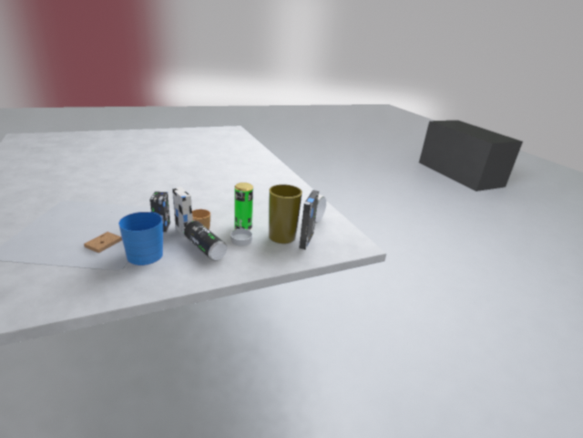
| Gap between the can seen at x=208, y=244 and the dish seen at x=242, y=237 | 44 millimetres |
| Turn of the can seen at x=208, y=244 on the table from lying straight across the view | 48° |
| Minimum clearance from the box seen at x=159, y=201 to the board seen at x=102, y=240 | 81 millimetres |
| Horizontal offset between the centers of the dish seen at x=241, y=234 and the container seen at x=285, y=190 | 116 millimetres |
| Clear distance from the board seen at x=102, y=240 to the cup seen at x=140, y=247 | 55 millimetres |
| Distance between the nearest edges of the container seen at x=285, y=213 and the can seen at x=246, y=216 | 46 millimetres |
